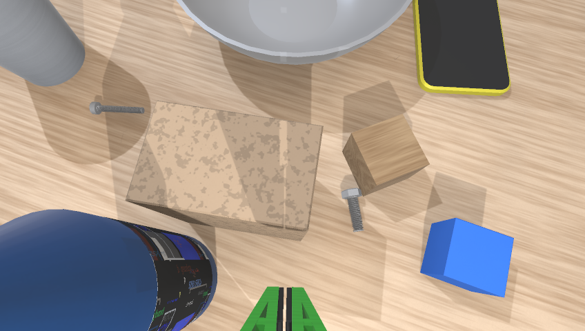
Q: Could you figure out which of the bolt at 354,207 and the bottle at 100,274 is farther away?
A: the bolt
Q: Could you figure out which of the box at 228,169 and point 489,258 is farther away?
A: point 489,258
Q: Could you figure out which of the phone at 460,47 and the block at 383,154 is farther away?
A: the phone
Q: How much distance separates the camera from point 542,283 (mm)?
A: Maybe 216 millimetres.
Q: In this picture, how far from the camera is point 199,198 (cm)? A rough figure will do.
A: I'd say 14 centimetres.
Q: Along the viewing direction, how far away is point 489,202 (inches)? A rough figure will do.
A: The camera is 9 inches from point 489,202.
